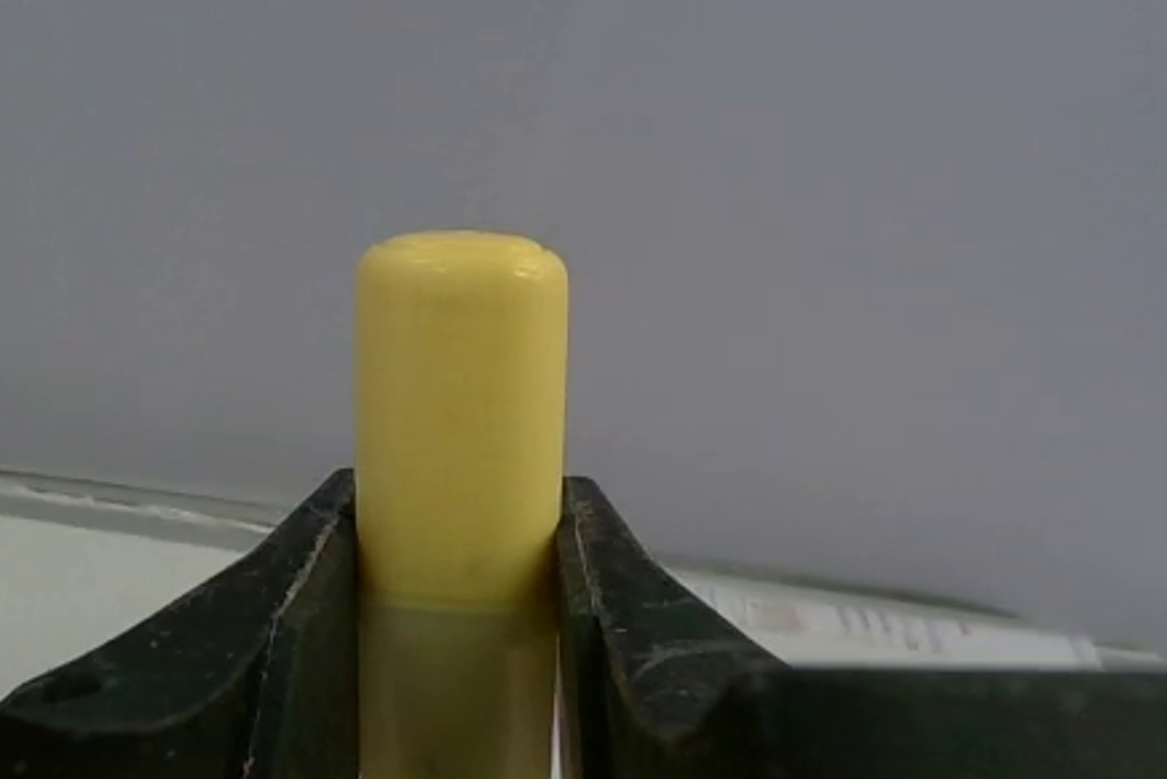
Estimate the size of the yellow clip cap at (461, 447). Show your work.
Physical size ≈ 4.1 cm
Endpoints: (461, 234), (461, 606)
Size in pixels = 606 - 234 = 372 px
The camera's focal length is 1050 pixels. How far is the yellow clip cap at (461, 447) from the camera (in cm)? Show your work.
Depth = focal length × physical size / size in pixels = 1050 × 4.1 / 372 = 11.6 cm
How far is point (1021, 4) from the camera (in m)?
0.38
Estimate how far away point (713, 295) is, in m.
0.47
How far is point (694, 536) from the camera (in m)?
0.58
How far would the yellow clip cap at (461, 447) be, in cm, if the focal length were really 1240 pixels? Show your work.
Depth = focal length × physical size / size in pixels = 1240 × 4.1 / 372 = 13.7 cm
